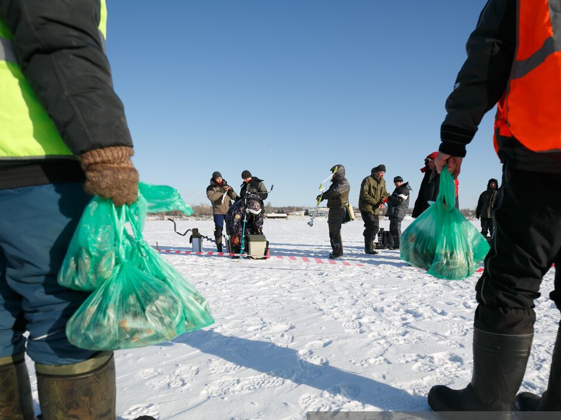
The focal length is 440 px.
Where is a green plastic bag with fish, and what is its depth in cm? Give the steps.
Location: (130, 282)
Endpoints: (109, 200), (143, 345)
Apparent size = √((143 - 109)² + (345 - 200)²) = 149 px
True size ≈ 40.0 cm
Distance from the camera = focal length · true size / apparent size = 440 · 40.0 / 149 = 118.1 cm
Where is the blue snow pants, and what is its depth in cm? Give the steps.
Location: (11, 273)
Endpoints: (3, 356), (17, 189)
Apparent size = √((17 - 3)² + (356 - 189)²) = 168 px
True size ≈ 47.4 cm
Distance from the camera = focal length · true size / apparent size = 440 · 47.4 / 168 = 124.1 cm
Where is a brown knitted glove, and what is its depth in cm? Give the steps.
Location: (110, 174)
Endpoints: (89, 150), (135, 200)
Apparent size = √((135 - 89)² + (200 - 150)²) = 68 px
True size ≈ 18.0 cm
Distance from the camera = focal length · true size / apparent size = 440 · 18.0 / 68 = 116.5 cm
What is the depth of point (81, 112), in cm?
110.6
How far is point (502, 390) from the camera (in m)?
1.460
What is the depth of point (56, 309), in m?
1.232
